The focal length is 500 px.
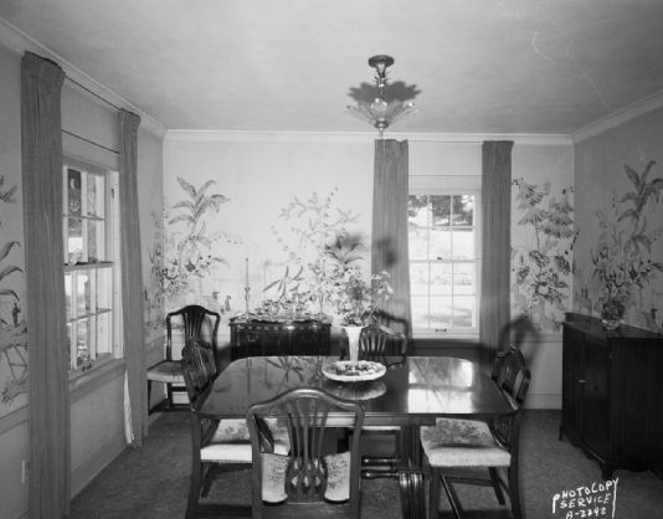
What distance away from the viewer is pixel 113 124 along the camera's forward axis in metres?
4.25

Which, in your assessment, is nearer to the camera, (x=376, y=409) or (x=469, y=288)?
(x=376, y=409)

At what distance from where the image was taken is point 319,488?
247cm

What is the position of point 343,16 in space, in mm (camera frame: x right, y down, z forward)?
(63, -1274, 2654)

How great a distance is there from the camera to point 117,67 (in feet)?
11.5

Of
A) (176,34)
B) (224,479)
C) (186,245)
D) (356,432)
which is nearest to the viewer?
(356,432)

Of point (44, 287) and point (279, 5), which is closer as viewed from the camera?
point (279, 5)

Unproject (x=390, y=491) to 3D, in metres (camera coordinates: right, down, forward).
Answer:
(0.41, 1.61, 3.46)

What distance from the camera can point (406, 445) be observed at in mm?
3141

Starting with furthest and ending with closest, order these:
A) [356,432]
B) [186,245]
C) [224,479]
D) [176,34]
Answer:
[186,245]
[224,479]
[176,34]
[356,432]

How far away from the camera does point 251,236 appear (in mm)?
5430

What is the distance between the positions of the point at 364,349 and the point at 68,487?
7.50 feet

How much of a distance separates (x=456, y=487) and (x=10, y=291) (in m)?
3.13

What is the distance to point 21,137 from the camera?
2977 millimetres

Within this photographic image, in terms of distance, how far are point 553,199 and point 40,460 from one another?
16.8ft

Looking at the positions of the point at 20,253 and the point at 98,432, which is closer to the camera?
the point at 20,253

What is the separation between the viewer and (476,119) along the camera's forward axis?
15.4 ft

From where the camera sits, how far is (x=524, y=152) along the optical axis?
5393 millimetres

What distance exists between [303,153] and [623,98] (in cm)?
300

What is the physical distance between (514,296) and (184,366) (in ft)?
12.2

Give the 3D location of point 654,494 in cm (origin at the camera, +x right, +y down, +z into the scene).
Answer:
(227, 165, 345)

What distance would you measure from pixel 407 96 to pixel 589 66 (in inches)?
50.5

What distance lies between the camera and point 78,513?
3.26 metres
